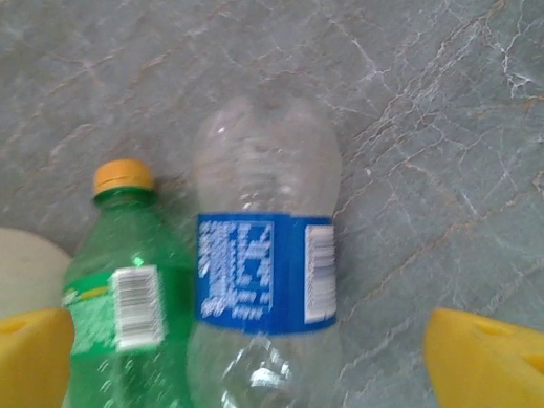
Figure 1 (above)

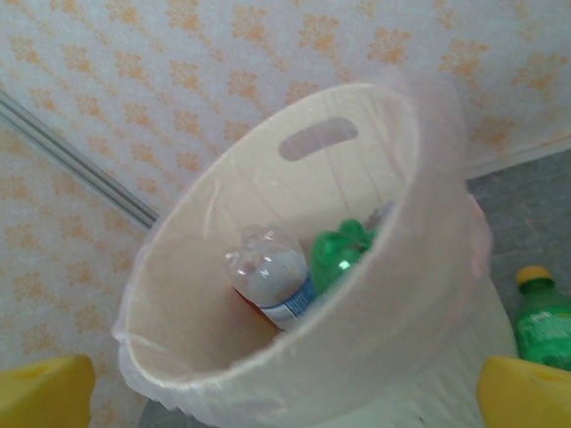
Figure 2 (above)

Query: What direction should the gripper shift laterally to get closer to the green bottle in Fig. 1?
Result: left
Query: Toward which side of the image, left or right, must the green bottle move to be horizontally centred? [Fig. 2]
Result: left
